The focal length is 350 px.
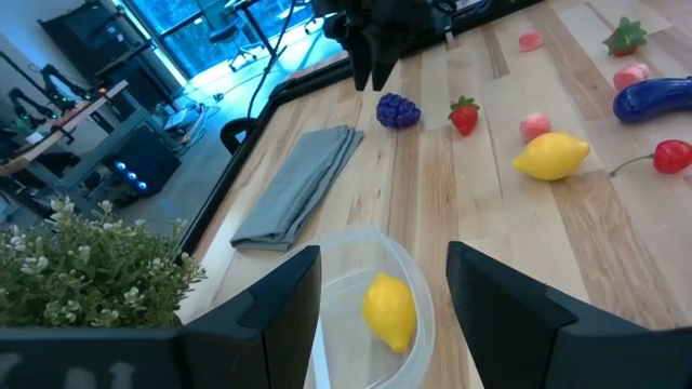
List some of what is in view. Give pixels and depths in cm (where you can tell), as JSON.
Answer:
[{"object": "yellow lemon", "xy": [389, 311], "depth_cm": 26.5}, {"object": "clear tupperware", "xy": [368, 283]}]

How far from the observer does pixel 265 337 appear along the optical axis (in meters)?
0.058

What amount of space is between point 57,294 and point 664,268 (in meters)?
0.412

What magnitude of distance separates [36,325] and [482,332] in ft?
0.933

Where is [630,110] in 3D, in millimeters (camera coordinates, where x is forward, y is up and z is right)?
(328, 83, 266)

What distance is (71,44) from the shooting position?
3.515 meters

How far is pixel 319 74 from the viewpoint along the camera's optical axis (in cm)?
82.8

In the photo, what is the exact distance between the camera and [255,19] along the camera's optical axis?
14.663 ft

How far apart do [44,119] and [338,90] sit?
3603 millimetres

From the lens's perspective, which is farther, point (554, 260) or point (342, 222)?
point (342, 222)

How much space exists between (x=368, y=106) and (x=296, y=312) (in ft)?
1.916

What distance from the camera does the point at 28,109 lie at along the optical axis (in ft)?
10.259

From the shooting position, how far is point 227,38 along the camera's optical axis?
15.244 ft

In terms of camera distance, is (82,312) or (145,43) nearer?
(82,312)

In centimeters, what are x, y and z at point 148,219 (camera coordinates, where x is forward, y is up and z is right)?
(286.2, -18.1, -165.1)

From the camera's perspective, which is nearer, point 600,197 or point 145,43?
point 600,197

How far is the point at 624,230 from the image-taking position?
27.2 cm

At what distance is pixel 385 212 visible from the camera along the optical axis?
41.1cm
